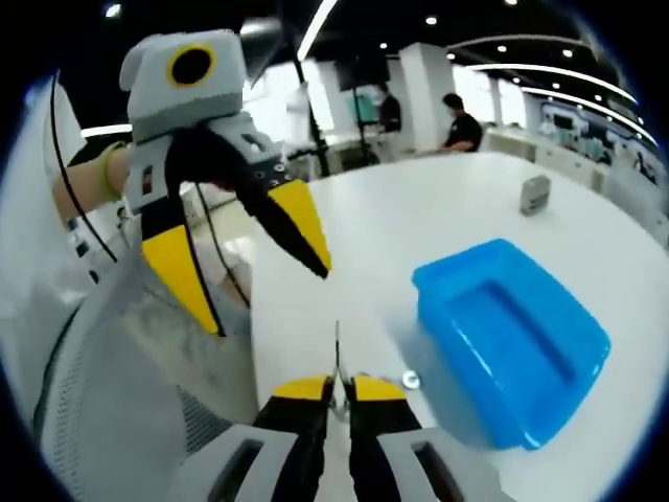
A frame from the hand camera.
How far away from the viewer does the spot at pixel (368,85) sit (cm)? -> roughly 129.9 cm
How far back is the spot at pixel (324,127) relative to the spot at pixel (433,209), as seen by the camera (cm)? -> roughly 312.5 cm
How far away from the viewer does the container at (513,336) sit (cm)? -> roughly 14.9 cm
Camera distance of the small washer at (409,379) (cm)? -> roughly 15.4 cm
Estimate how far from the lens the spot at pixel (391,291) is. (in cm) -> roughly 23.8 cm
